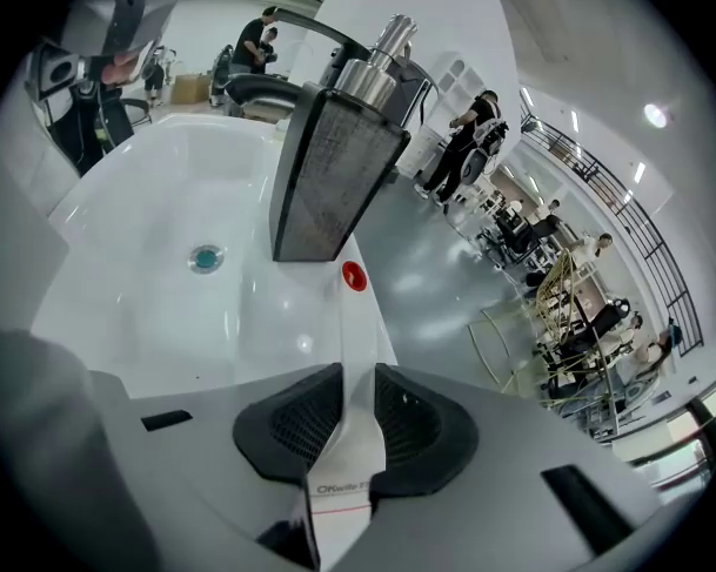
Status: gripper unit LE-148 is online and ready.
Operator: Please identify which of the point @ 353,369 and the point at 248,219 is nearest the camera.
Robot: Closer: the point @ 353,369
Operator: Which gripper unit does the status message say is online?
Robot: The status message says unit LE-148 is online.
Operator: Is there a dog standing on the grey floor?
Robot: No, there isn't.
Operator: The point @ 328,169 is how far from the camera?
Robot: Approximately 9 cm.
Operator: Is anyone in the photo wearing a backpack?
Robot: Yes, a person standing in the background has a backpack on.
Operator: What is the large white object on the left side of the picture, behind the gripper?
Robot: A sink basin.
